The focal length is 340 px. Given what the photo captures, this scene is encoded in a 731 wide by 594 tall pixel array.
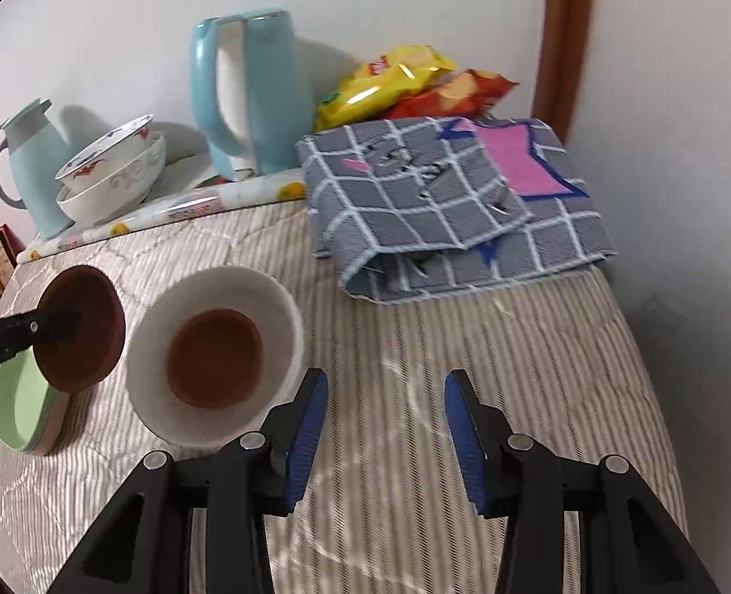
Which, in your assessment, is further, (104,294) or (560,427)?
(560,427)

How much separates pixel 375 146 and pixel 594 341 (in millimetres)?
258

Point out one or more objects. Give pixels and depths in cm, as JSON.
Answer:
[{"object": "white bowl", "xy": [282, 314], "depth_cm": 20.0}, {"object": "small brown dish", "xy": [100, 330], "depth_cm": 13.4}, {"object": "folded grey checked cloth", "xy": [451, 195], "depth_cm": 27.8}, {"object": "striped quilted cover", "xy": [434, 336], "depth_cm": 24.0}]

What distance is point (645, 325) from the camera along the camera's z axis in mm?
316

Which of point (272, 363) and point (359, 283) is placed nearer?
point (272, 363)

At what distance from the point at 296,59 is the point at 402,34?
17.7 centimetres

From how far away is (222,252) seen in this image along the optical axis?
31.5 centimetres

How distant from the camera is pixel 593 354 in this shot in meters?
0.217

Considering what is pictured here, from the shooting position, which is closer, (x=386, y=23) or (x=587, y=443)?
(x=587, y=443)

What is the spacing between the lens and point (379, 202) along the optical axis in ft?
0.842

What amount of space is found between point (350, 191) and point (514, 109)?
40.7 cm

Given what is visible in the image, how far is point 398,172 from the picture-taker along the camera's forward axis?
0.286 m

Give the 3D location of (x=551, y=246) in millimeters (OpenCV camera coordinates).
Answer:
(158, -43, 253)

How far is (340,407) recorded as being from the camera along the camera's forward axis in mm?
213

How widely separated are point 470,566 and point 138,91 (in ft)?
2.272

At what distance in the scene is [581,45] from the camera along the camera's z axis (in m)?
0.306

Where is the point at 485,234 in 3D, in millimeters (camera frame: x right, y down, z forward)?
(97, -51, 257)

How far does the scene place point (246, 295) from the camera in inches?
8.57
